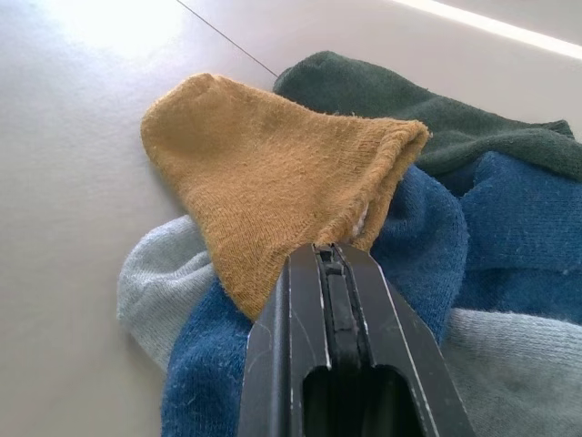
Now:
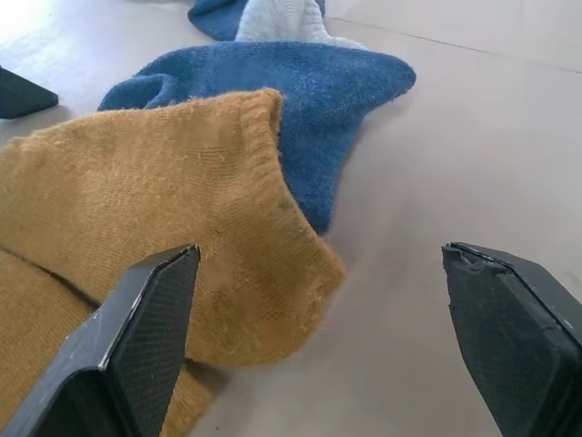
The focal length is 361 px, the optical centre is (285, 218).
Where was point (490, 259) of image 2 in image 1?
on the gripper
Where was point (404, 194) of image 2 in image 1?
out of view
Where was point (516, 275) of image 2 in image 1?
on the gripper
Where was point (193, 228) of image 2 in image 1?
moved
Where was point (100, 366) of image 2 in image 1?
on the gripper
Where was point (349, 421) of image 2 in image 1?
out of view
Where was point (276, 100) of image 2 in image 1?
moved
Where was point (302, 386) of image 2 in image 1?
out of view
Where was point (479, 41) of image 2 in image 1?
out of view
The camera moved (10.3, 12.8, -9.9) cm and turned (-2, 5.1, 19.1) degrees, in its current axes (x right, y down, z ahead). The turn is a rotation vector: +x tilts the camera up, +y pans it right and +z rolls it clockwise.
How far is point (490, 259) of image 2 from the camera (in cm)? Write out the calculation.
In image 1: it moves with the camera, so can't triangulate
Depth ≈ 7.9 cm
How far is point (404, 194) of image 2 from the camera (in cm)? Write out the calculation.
In image 1: out of view, so can't triangulate
Depth ≈ 15.5 cm
